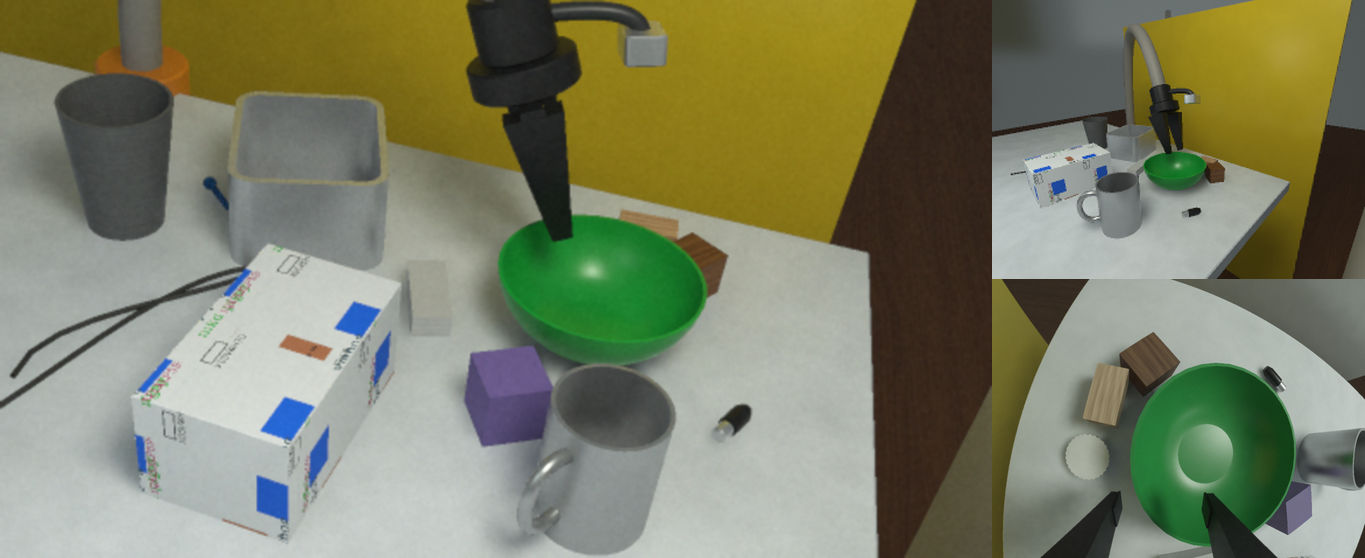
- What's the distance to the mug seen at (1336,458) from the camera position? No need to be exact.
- roughly 18cm
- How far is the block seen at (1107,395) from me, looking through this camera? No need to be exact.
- roughly 15cm
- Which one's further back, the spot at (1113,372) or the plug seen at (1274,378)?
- the plug seen at (1274,378)
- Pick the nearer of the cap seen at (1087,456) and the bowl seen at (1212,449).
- the cap
